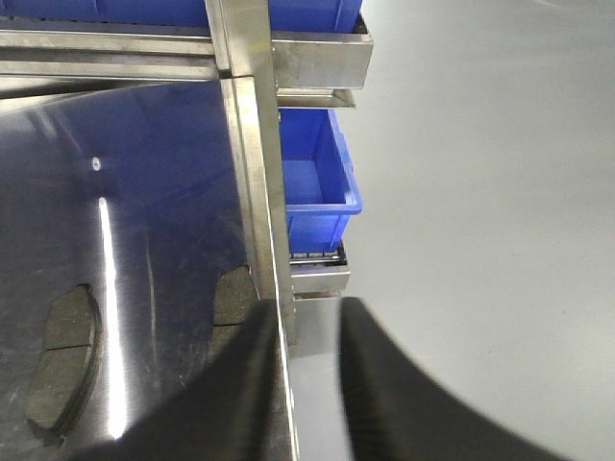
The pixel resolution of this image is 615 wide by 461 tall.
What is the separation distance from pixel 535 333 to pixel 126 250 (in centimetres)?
111.4

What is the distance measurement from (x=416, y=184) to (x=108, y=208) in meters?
1.219

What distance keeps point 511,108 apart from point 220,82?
1.491 meters

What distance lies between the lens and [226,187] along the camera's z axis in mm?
434

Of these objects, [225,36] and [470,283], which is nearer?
[225,36]

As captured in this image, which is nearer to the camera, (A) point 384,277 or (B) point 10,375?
(B) point 10,375

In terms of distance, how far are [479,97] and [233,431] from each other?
1896 millimetres

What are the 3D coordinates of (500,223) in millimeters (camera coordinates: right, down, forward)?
(574, 20, 1410)

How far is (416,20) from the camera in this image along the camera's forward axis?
2115 millimetres

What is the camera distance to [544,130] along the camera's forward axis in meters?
1.662

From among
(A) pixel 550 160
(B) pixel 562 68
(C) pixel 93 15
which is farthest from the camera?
(B) pixel 562 68

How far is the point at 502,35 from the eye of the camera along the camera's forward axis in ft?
6.670

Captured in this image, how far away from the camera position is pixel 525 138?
163.6 centimetres

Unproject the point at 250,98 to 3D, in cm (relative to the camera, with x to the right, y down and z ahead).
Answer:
(-6.1, -12.9, 51.6)

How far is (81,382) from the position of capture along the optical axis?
12.36 inches

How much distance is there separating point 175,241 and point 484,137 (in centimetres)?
147.3

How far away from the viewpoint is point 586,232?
1380 millimetres

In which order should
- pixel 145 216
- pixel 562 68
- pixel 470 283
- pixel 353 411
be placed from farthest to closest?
1. pixel 562 68
2. pixel 470 283
3. pixel 145 216
4. pixel 353 411

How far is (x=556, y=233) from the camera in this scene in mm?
1382

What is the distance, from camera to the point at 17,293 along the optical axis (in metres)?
0.363

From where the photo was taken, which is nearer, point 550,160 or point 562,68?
point 550,160

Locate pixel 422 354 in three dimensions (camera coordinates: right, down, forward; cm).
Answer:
(28.1, 33.7, 115.6)

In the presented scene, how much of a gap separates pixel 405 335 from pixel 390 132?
2.516 feet
